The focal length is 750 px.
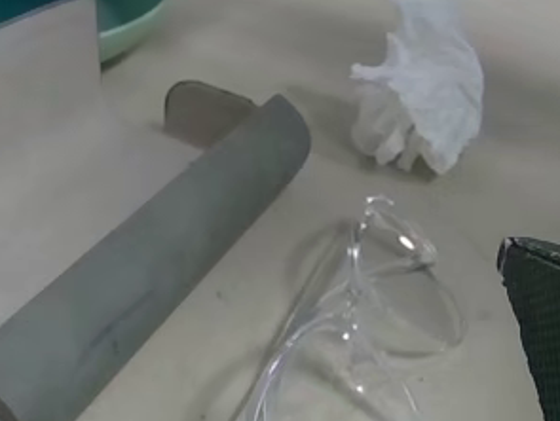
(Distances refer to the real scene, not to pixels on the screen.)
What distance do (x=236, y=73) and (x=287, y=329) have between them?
0.151m

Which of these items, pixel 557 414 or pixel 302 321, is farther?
pixel 302 321

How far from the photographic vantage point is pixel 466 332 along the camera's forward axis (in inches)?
8.39

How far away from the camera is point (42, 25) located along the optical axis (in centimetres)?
22.7

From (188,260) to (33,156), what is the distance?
0.080 metres

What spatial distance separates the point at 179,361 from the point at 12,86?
0.101 m

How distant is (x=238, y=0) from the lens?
15.95 inches

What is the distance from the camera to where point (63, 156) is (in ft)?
0.818

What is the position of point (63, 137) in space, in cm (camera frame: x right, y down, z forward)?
(-7.4, -2.5, 25.3)

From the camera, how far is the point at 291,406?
0.182 metres

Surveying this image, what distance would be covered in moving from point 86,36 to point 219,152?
0.230 ft

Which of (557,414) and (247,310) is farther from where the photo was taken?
(247,310)

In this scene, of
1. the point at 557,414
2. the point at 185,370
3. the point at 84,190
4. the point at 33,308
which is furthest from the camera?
the point at 84,190

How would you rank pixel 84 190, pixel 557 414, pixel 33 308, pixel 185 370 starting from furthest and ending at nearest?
pixel 84 190 > pixel 185 370 > pixel 33 308 > pixel 557 414

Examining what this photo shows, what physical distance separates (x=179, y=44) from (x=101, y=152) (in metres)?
0.103

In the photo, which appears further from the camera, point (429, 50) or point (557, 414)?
point (429, 50)

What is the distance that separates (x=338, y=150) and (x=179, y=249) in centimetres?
11.2

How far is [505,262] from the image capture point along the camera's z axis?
108 millimetres

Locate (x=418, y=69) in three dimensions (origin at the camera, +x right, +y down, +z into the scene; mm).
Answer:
(49, -50, 274)

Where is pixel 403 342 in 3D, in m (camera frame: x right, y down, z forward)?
(0.033, 0.035, 0.207)

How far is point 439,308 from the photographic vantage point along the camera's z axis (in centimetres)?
22.1

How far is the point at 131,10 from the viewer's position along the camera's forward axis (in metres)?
0.329

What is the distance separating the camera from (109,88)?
0.296 m
